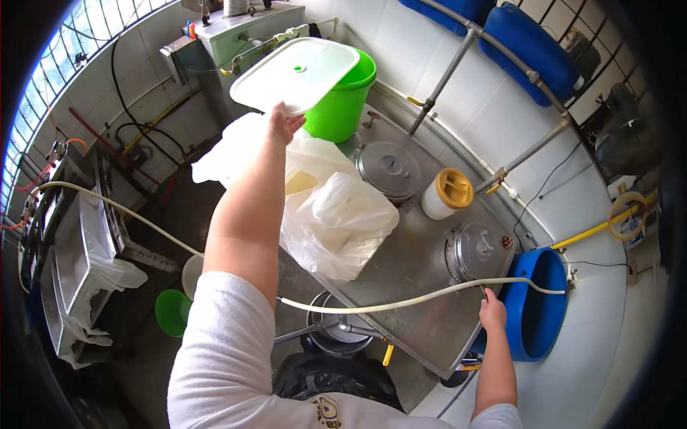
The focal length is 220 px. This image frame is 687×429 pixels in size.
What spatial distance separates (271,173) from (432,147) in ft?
3.12

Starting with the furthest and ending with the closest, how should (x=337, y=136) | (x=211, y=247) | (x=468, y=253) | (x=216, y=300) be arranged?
(x=337, y=136) > (x=468, y=253) > (x=211, y=247) > (x=216, y=300)

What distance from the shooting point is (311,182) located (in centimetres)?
68.2

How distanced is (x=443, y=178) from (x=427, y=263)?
29.7 centimetres

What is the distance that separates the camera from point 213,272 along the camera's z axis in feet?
0.69

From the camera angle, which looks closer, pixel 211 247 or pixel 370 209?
pixel 211 247

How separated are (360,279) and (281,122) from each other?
507mm

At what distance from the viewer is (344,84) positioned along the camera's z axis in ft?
1.78

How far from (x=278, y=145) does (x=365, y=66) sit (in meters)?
0.43

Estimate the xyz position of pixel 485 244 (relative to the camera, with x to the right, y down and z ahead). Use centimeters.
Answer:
(53.0, 9.3, 66.6)

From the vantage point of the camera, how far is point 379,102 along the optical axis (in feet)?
3.95

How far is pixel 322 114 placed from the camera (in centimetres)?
65.9

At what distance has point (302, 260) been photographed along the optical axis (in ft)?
1.68

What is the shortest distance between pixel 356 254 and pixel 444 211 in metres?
0.35

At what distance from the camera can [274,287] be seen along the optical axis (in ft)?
0.84

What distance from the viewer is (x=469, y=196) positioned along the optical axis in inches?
24.89

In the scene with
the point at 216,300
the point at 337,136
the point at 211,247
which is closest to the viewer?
the point at 216,300

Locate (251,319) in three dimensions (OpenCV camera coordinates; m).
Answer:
(-0.087, 0.101, 0.192)

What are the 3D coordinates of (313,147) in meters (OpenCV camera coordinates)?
(-0.070, -0.197, 0.582)

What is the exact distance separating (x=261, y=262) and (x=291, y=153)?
0.37 metres

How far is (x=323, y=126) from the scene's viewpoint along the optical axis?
2.361ft

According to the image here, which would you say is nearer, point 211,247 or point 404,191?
point 211,247
